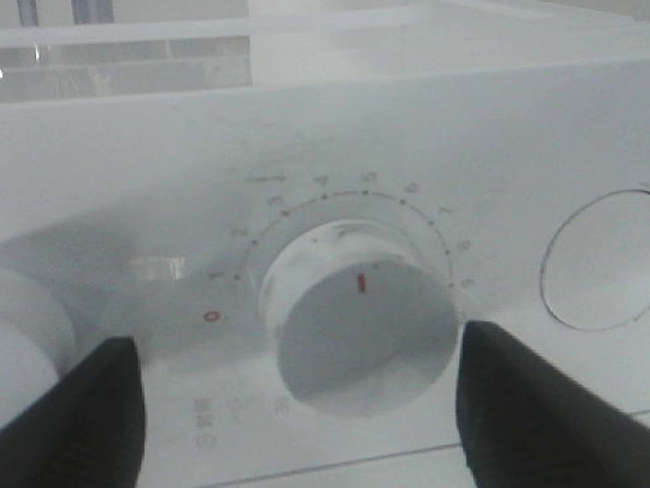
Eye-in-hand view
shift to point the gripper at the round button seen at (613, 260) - Right by 7.4 cm and up by 1.0 cm.
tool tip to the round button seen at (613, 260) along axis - 2.9 cm.
